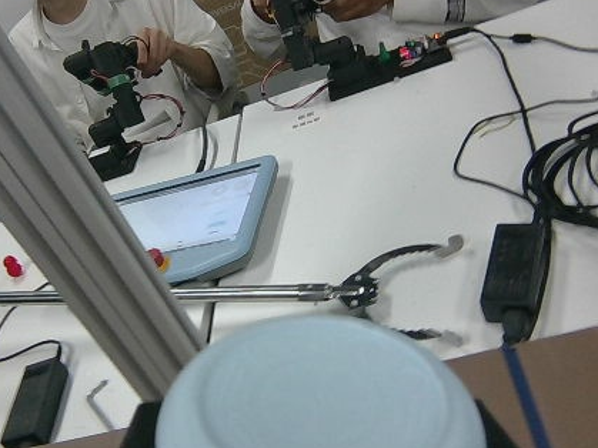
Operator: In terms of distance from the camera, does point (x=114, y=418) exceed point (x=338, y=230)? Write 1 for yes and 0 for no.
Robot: 0
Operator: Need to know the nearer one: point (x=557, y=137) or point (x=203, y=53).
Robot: Point (x=557, y=137)
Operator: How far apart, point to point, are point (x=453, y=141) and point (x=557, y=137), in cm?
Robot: 12.5 cm
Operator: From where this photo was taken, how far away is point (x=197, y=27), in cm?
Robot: 148.4 cm
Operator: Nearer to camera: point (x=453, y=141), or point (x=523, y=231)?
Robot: Point (x=523, y=231)
